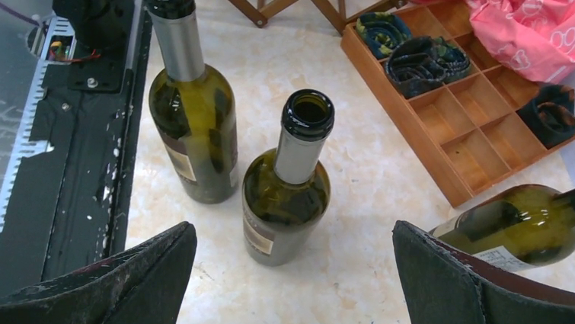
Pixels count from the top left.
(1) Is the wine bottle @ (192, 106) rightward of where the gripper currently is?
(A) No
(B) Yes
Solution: A
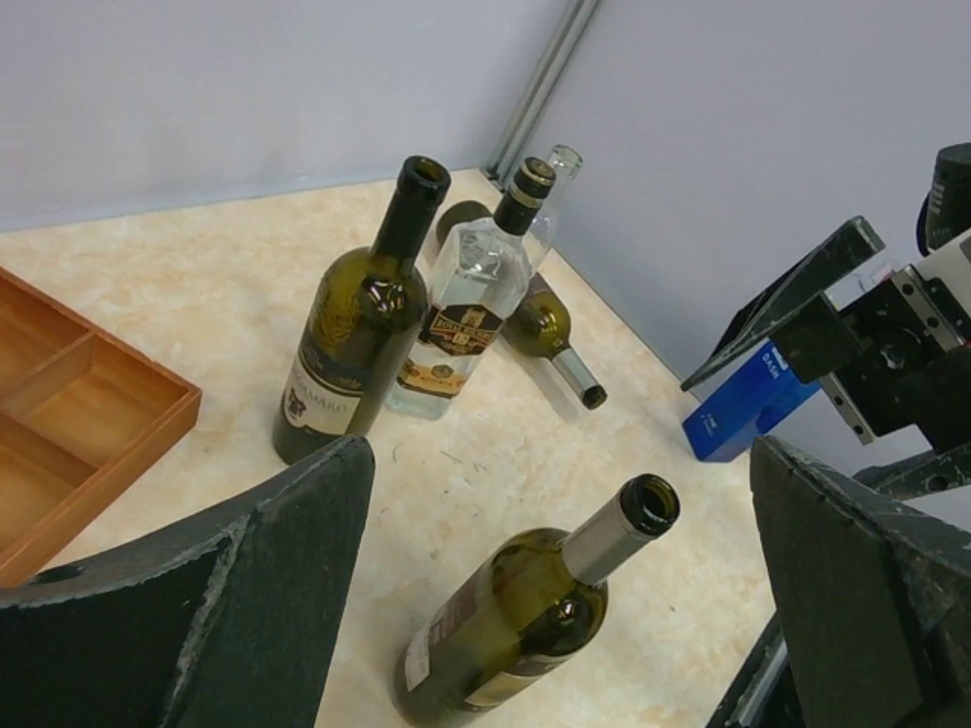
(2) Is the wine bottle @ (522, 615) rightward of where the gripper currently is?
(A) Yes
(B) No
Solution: B
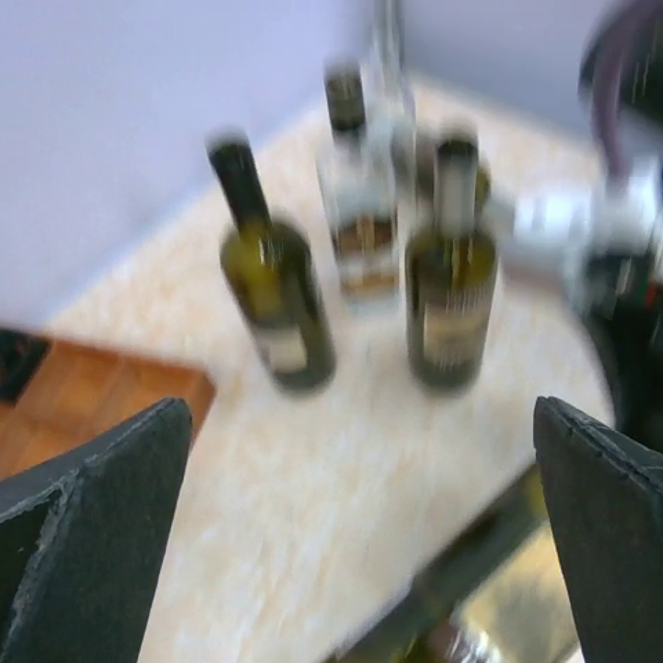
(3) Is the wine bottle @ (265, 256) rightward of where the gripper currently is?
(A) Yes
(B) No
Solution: B
